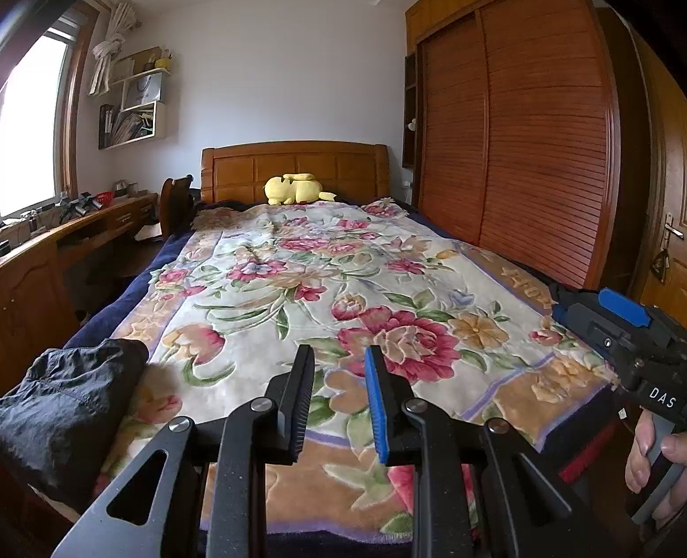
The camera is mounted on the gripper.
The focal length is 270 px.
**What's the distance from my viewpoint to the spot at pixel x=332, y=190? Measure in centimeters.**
195.3 centimeters

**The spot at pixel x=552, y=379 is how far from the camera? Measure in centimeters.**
39.3 centimeters

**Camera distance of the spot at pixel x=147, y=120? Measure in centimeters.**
132.3 centimeters

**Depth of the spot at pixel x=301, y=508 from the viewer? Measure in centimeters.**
22.4 centimeters

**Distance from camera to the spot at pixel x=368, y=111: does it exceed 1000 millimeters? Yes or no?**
Yes

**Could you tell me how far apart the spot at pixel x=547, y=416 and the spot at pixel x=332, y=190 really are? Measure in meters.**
1.908 meters

